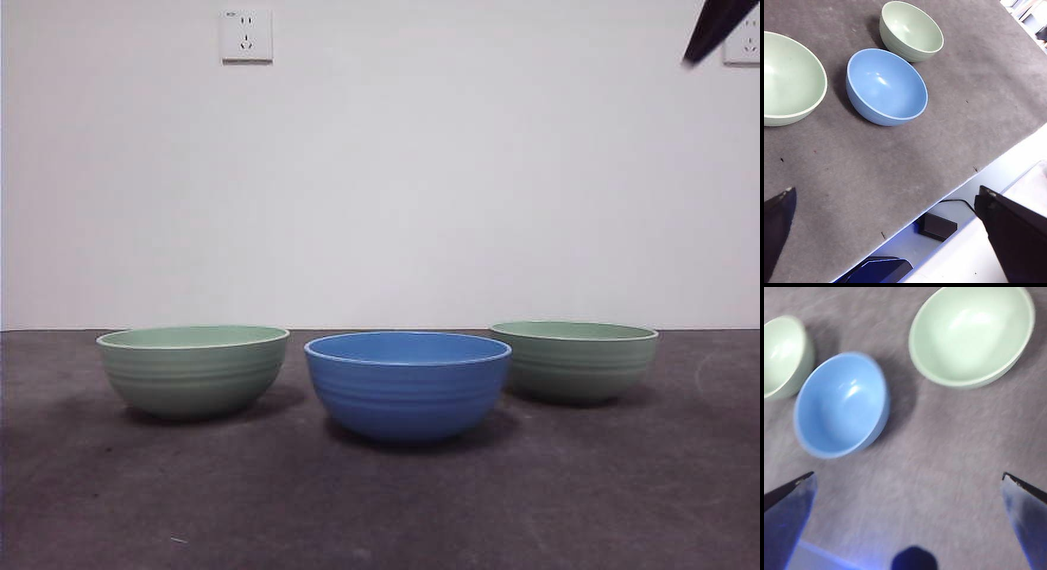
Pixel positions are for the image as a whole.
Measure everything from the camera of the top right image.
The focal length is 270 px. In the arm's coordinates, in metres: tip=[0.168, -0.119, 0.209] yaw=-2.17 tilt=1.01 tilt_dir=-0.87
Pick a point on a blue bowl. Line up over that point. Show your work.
Blue bowl: at (887, 86)
Going straight down, the gripper lands at: (812, 266)
Offset right in the picture ≈ 0.084 m
Offset up in the picture ≈ 0.299 m
Picture right, in the arm's axes = (cos(yaw), sin(yaw)) = (cos(-2.17), sin(-2.17)) = (-0.564, -0.826)
Picture up, in the arm's axes = (-sin(yaw), cos(yaw)) = (0.826, -0.564)
Move = offset right * picture right + offset up * picture up = 0.084 * (-0.564, -0.826) + 0.299 * (0.826, -0.564) = (0.200, -0.238) m
Target = tip + move = (0.168, -0.119) + (0.200, -0.238) = (0.368, -0.357) m
Distance to move = sqrt(0.200^2 + (-0.238)^2) = 0.311 m
Lined up already (within 0.02 m)? 0.311 >= 0.02, so no
